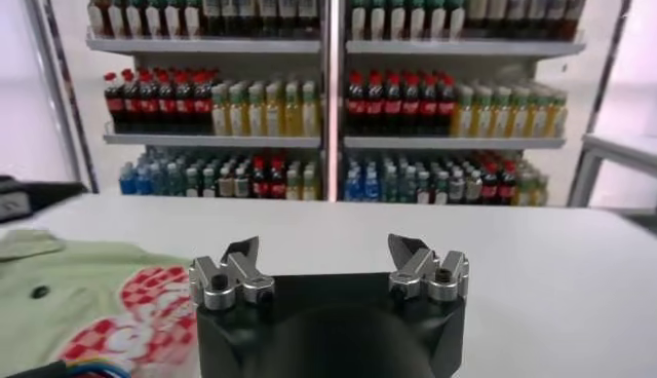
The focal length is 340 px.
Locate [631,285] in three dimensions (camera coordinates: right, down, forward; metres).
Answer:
(0.344, 0.105, 0.388)

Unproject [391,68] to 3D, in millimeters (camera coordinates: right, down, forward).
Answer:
(267, -562, 1530)

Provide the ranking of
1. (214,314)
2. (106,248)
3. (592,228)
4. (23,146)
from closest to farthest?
(214,314) → (106,248) → (592,228) → (23,146)

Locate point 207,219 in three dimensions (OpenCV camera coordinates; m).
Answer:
(-0.194, 0.041, 0.530)

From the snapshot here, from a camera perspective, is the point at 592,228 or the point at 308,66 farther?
the point at 308,66

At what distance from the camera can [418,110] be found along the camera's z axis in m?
1.333

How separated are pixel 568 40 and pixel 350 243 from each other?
4.404ft

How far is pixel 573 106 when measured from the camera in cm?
134.5

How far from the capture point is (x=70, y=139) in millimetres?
2073

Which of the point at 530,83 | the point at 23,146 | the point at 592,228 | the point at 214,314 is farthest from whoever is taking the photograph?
the point at 23,146

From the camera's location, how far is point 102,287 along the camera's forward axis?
340mm

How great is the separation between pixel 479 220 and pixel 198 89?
46.91 inches

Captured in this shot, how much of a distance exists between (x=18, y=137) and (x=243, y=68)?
1596 mm

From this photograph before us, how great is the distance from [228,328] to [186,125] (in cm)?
140.3

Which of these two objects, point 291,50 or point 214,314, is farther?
point 291,50

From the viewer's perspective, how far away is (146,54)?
1584mm

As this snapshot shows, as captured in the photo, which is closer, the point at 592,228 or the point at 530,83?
the point at 592,228

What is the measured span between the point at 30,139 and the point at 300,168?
71.18 inches

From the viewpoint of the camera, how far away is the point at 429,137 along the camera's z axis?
52.40 inches

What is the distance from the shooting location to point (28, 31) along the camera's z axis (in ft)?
6.046

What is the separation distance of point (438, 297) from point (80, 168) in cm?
258.0

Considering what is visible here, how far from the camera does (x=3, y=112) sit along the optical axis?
6.606 feet

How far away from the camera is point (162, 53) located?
5.145 ft
